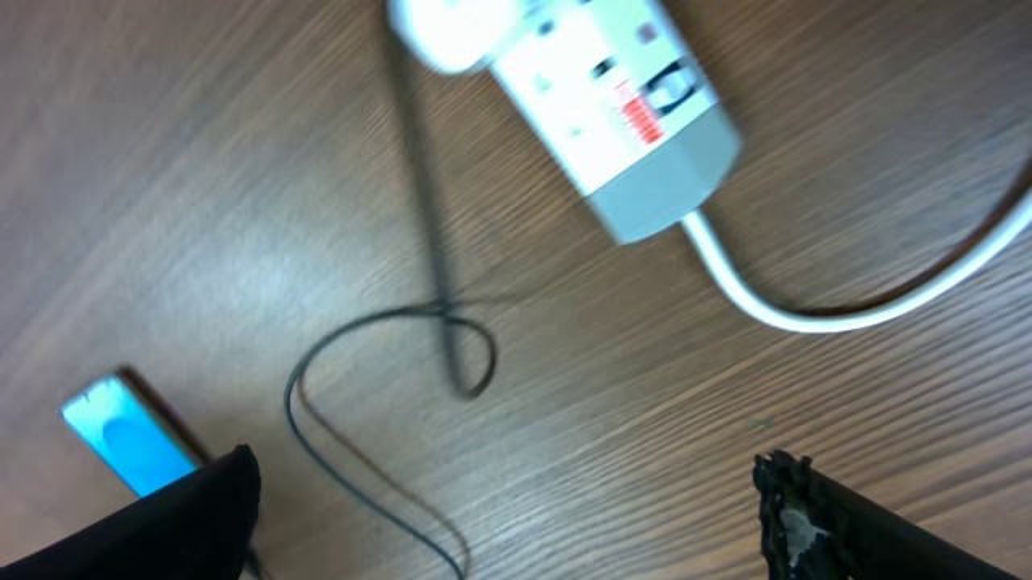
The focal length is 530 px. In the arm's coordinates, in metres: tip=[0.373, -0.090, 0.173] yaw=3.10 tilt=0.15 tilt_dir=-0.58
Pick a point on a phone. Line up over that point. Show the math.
Phone: pixel (116, 413)
Spot straight below the gripper: (560, 235)
Error right in the image ≈ -0.292 m
Error up in the image ≈ -0.135 m
Image right, in the arm's axes = (cos(yaw), sin(yaw)) = (cos(3.10), sin(3.10)) = (-0.999, 0.042)
Image up, in the arm's axes = (-sin(yaw), cos(yaw)) = (-0.042, -0.999)
Move = error right * image right + error up * image up = -0.292 * (-0.999, 0.042) + (-0.135) * (-0.042, -0.999) = (0.297, 0.123) m
Target = tip + move = (0.373, -0.090) + (0.297, 0.123) = (0.670, 0.033) m
Distance to move = sqrt(0.297^2 + 0.123^2) = 0.321 m
Lined up to begin with (within 0.02 m)? 0.321 >= 0.02, so no
